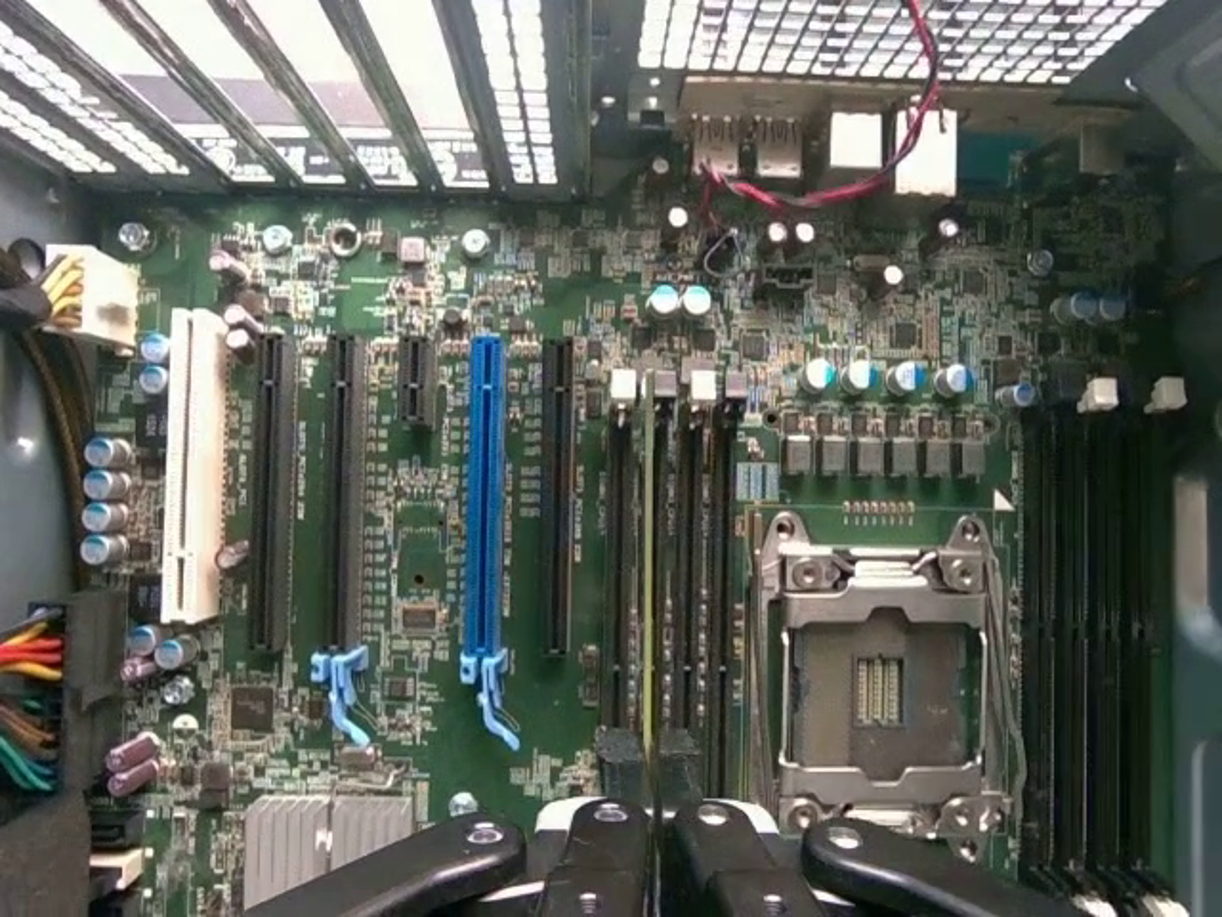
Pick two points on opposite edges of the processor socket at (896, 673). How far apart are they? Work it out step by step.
True size ≈ 6.3 cm
Edge pixels: (781, 679), (987, 669)
Size in pixels = √((987 - 781)² + (679 - 669)²) = 206 px
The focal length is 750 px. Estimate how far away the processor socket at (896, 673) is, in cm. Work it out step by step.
Distance = focal length · true size / size in pixels = 750 · 6.3 / 206 = 22.9 cm
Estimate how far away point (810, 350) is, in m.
0.226
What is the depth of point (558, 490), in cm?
21.4
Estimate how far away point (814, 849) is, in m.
0.088
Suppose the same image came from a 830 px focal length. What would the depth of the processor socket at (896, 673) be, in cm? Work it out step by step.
Distance = focal length · true size / size in pixels = 830 · 6.3 / 206 = 25.4 cm
